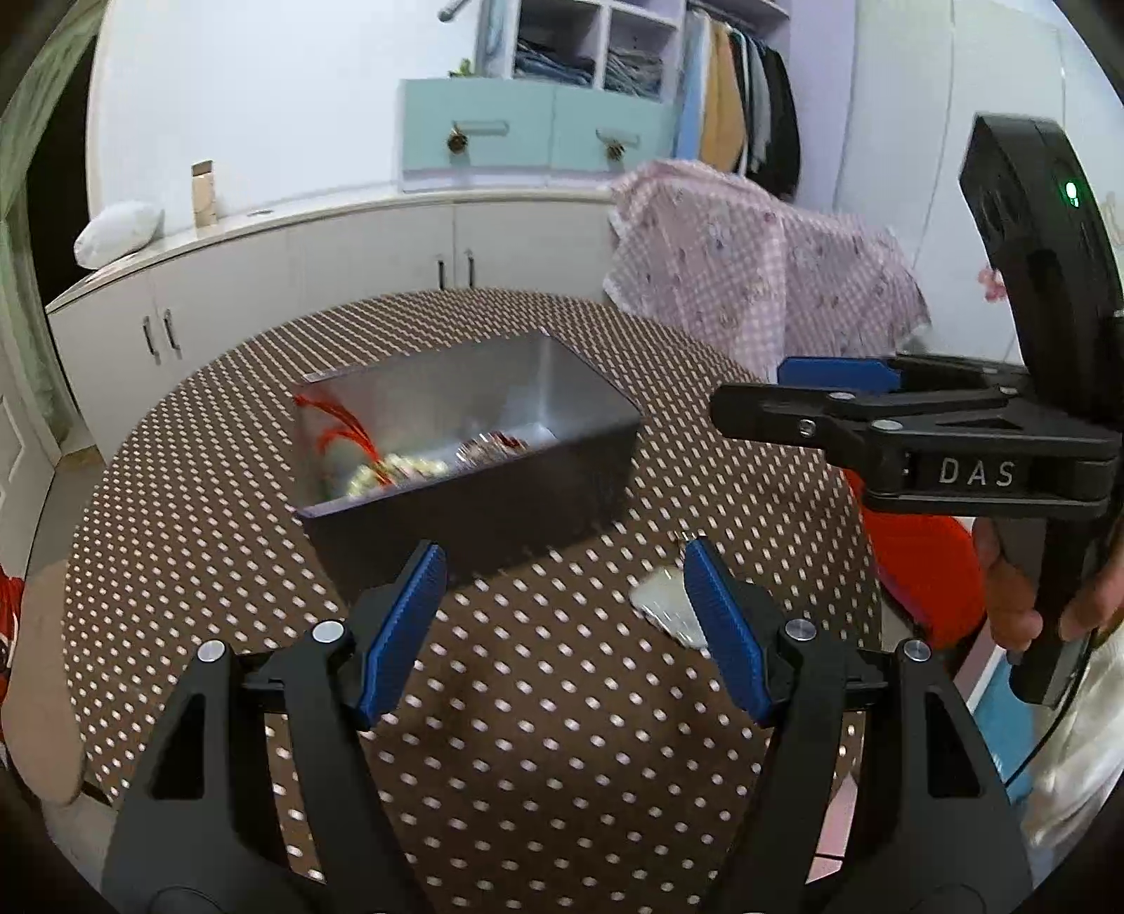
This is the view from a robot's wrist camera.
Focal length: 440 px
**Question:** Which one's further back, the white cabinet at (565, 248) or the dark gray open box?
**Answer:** white cabinet

